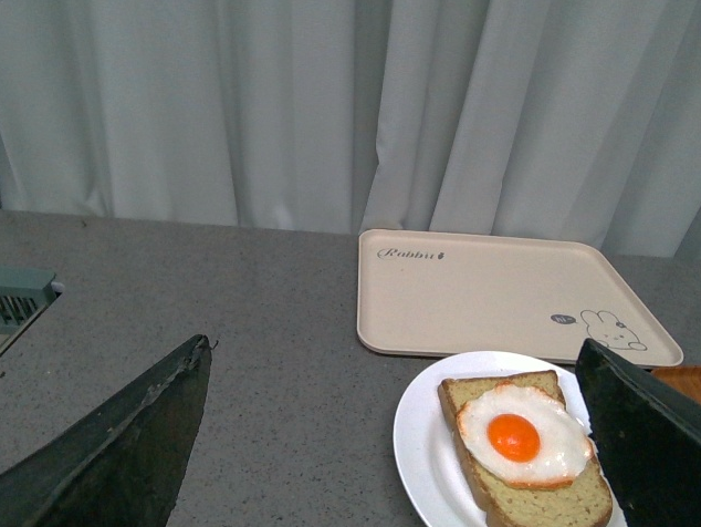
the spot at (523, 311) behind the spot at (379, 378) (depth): 114 mm
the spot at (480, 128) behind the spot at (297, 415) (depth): 185 mm
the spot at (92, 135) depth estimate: 653 mm
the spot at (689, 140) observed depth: 621 mm
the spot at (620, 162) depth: 635 mm
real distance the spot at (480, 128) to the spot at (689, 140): 305 mm
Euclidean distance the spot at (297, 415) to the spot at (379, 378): 94 mm
